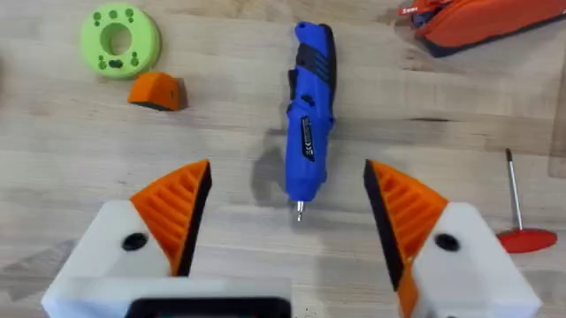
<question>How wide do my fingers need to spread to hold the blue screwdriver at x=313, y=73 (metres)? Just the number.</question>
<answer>0.054</answer>
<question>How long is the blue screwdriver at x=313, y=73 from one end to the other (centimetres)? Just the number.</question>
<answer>19.9</answer>
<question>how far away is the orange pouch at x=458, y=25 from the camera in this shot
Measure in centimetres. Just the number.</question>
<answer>32.5</answer>
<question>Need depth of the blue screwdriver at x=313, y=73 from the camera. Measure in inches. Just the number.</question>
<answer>14.1</answer>
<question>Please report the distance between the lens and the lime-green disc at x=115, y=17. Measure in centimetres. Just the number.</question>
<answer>38.3</answer>
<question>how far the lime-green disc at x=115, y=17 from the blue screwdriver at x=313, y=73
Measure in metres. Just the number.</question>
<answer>0.245</answer>
